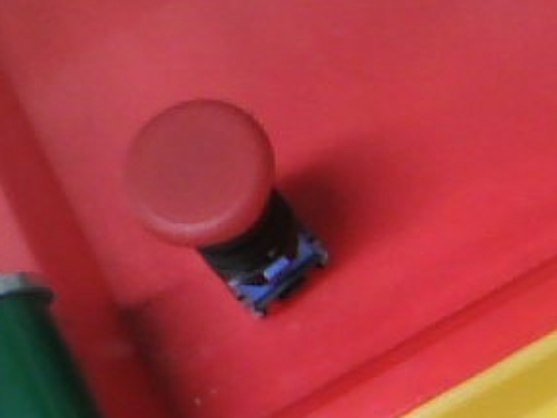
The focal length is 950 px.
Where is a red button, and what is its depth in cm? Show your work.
Position in the image: (199, 160)
Edge pixels: (124, 173), (272, 173)
Span in pixels = 272 - 124 = 148 px
Actual span ≈ 3.7 cm
Distance from the camera = focal length · actual span / span in pixels = 950 · 3.7 / 148 = 23.8 cm
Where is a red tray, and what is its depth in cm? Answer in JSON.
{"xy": [521, 103], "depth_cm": 30.5}
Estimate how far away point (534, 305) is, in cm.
26.0
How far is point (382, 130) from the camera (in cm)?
31.1
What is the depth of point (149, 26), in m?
0.331
